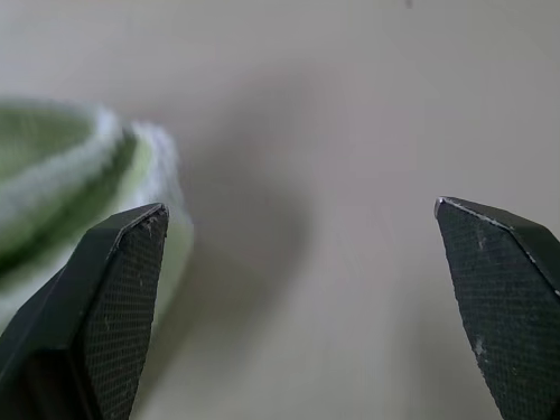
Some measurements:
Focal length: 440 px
1. Could you figure out which of pixel 328,337 and pixel 482,361 is farther away?
pixel 328,337
2. Pixel 302,318 is it farther from camera than pixel 518,217? Return a boolean.
true
3. What's the depth of pixel 534,329 in this frame?
70 millimeters
